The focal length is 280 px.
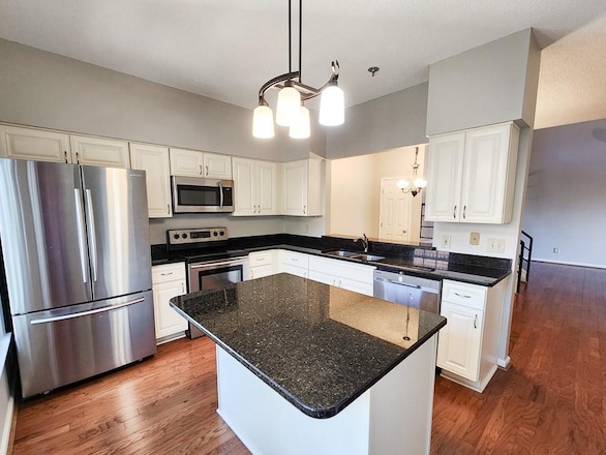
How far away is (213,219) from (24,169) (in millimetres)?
1867

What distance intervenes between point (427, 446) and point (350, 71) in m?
2.95

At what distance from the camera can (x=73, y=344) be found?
214cm

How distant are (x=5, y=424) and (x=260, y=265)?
243 cm

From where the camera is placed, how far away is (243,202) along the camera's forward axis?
12.1 ft

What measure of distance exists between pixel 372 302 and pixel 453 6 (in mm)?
1925

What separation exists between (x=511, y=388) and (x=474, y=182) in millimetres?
1700

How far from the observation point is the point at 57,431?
176 centimetres

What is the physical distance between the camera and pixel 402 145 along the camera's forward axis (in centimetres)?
312

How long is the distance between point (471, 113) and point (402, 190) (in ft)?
11.5

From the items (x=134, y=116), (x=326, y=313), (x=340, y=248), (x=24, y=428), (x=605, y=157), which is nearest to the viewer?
(x=326, y=313)

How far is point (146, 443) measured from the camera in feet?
5.49

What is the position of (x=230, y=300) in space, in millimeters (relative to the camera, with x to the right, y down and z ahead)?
(-441, 442, 1644)

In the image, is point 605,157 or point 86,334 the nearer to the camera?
point 86,334

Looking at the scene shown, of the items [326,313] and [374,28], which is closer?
[326,313]

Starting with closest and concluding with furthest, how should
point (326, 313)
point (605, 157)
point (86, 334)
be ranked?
point (326, 313) < point (86, 334) < point (605, 157)

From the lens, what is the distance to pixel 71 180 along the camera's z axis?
2076mm

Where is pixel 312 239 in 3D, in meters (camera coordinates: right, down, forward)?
(0.14, 0.18, 4.04)

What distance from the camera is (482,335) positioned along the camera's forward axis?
206 cm

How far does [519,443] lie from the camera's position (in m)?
1.68

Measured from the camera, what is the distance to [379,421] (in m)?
1.04

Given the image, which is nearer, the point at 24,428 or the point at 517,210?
the point at 24,428

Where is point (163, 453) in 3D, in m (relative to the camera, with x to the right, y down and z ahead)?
(-0.84, 1.36, 1.61)
